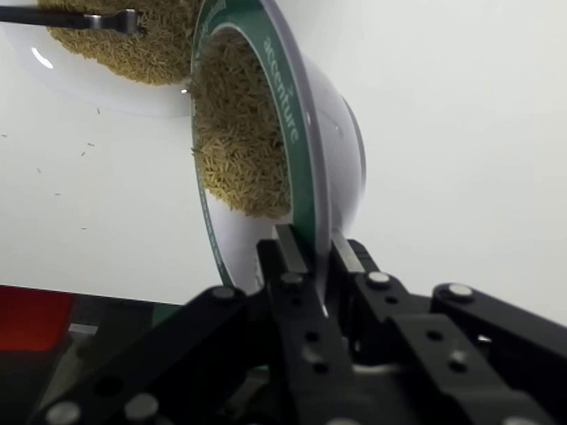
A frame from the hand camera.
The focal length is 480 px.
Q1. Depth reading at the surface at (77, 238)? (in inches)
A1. 24 in

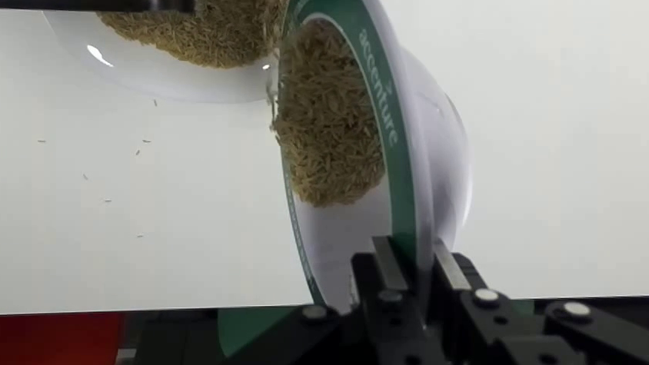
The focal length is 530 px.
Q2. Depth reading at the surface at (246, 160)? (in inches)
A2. 21 in

